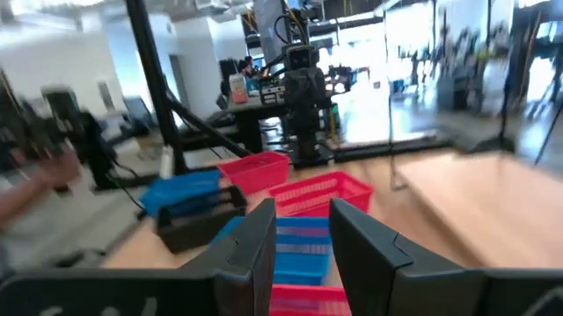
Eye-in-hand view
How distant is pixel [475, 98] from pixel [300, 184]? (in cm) 412.9cm
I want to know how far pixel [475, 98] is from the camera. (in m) 3.682m
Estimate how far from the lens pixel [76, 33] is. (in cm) 367.5cm
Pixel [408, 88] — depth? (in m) 4.138m
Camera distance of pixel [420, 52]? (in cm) 397.9cm
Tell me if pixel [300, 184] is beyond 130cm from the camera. no
